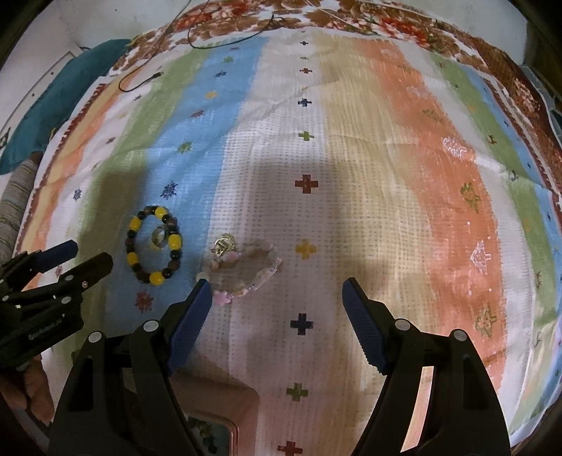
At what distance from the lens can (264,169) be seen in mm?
195

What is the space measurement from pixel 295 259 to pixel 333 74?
273 millimetres

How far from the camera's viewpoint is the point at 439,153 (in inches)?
7.37

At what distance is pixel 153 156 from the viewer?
22.5 cm

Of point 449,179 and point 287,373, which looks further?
point 449,179

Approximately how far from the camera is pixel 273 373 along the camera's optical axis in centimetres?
13.4

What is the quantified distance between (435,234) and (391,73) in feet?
0.949

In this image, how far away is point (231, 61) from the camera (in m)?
0.300

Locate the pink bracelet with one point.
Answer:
[248,270]

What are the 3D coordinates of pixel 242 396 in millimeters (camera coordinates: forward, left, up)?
(128, 29, -129)

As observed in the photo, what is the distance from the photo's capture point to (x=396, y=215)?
0.167m

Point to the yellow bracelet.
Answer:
(155, 249)

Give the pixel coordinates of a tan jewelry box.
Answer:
(225, 417)

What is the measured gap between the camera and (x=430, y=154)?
18.7cm

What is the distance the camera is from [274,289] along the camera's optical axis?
0.514 feet

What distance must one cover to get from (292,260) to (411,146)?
178 millimetres

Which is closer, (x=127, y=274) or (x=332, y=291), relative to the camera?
(x=332, y=291)

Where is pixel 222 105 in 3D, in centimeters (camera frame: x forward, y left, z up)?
(24.6, 7.7, 16.5)

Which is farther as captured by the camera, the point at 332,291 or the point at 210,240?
the point at 210,240
